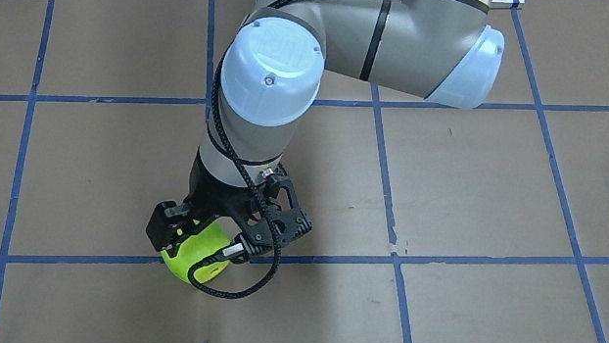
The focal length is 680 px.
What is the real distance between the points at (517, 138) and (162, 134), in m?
0.499
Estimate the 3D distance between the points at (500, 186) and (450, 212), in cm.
8.2
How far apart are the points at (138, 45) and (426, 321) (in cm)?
56.4
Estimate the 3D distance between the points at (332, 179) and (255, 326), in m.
0.226
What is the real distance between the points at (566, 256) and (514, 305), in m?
0.101
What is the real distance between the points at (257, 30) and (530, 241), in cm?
54.0
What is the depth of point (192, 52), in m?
1.012
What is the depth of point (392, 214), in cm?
89.8
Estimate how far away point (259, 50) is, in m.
0.516
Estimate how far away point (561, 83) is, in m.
1.018
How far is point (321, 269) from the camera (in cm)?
85.8
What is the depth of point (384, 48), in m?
0.583
